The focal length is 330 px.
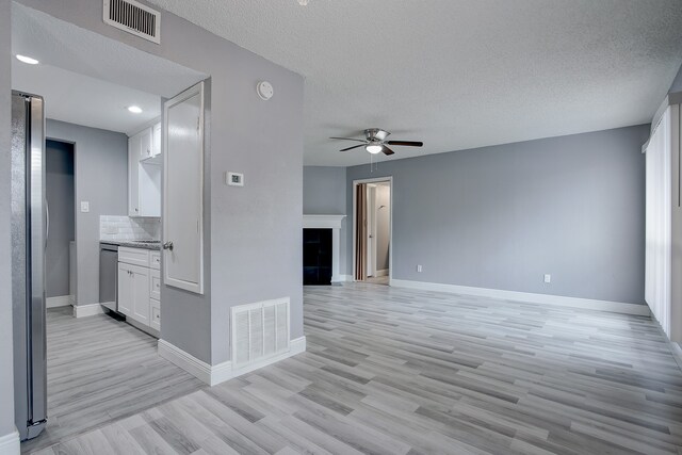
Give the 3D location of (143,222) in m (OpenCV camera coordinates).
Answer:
(-2.91, -0.08, 4.89)

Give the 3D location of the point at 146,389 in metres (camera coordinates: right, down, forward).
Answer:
(-1.36, 1.13, 2.32)

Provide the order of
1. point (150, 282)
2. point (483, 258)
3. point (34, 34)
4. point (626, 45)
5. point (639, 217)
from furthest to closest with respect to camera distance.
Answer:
point (483, 258) → point (639, 217) → point (150, 282) → point (626, 45) → point (34, 34)

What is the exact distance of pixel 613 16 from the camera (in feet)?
6.89

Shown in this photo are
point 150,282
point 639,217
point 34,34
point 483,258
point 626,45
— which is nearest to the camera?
point 34,34

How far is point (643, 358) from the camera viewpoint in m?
2.94

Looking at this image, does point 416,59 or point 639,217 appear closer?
point 416,59

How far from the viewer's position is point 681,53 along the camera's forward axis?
99.6 inches

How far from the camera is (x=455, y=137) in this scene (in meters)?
5.04

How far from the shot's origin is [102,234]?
4.48 m

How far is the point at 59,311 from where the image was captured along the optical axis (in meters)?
4.32

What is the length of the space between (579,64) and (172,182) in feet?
11.5

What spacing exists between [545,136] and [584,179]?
0.82 metres

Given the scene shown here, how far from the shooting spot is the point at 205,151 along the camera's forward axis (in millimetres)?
2426

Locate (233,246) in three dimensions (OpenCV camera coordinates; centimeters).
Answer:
(-81, 14, 251)

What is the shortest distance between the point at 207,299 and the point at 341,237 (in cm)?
498

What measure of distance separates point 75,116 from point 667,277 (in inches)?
243

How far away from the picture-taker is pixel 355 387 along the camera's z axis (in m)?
2.38

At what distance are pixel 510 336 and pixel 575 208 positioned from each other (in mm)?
2482

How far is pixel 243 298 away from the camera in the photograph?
8.46 feet

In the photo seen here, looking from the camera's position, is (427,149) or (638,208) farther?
(427,149)

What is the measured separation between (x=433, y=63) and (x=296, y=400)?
9.06 ft

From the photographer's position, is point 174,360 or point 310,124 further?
point 310,124
